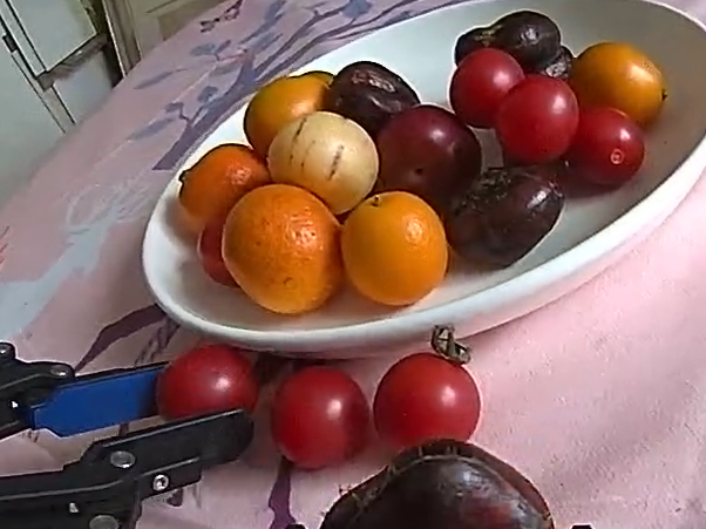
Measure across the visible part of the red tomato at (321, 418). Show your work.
Physical size ≈ 3.0 cm
Edge pixels: (321, 366), (321, 467)
Size in the image = 467 − 366 = 101 px
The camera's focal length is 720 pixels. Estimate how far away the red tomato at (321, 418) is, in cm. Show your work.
Distance = focal length × physical size ÷ size in the image = 720 × 3.0 ÷ 101 = 21.4 cm
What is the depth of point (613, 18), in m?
0.317
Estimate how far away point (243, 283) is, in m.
0.247
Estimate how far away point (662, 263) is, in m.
0.232
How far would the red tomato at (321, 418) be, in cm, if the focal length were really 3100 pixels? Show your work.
Distance = focal length × physical size ÷ size in the image = 3100 × 3.0 ÷ 101 = 92.1 cm
